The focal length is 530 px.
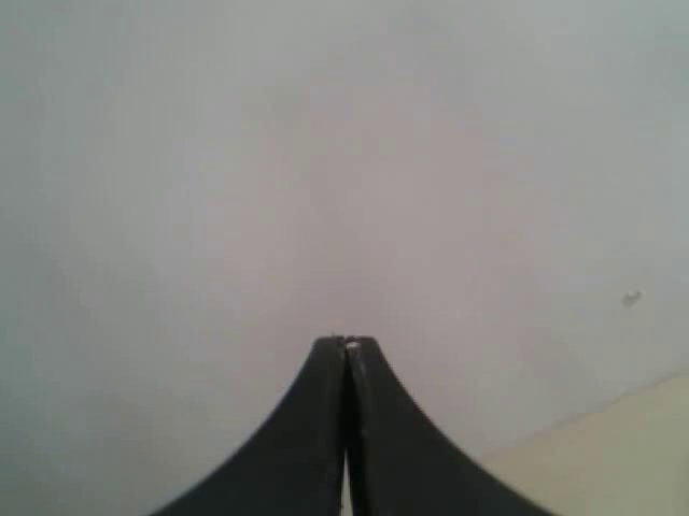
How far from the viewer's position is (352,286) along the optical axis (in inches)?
27.85

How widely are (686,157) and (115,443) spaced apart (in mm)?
855

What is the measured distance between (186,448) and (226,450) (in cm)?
5.9

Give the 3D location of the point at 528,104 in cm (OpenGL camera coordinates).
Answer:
(21.6, 15.1, -62.2)

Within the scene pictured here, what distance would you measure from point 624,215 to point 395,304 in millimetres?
302

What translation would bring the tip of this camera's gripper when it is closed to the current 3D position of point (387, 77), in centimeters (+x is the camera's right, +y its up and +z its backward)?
(5.1, 21.7, -50.9)

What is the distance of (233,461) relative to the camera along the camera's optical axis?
7.1cm

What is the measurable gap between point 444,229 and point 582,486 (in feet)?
1.102

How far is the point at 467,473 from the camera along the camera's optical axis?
0.068 metres

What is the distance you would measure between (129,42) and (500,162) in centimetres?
46.9

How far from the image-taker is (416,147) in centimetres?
64.8

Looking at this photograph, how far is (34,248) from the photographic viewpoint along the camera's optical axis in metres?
0.724

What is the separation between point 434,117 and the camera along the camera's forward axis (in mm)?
636

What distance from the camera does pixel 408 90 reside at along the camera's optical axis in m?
0.630

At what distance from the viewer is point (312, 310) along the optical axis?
722 mm

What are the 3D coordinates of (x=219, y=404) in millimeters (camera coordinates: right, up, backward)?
(-177, -246, -767)

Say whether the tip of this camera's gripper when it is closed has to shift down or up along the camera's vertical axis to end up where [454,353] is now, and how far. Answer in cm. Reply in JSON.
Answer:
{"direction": "down", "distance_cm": 13.0}

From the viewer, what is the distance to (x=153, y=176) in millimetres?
684

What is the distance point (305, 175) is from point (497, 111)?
0.245m

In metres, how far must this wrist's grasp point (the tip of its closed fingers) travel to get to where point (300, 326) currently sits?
0.621

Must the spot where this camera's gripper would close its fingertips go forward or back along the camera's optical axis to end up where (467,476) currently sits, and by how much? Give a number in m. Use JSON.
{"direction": "back", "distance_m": 0.052}

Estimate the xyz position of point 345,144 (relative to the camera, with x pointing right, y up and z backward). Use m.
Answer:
(0.003, 0.111, -0.655)
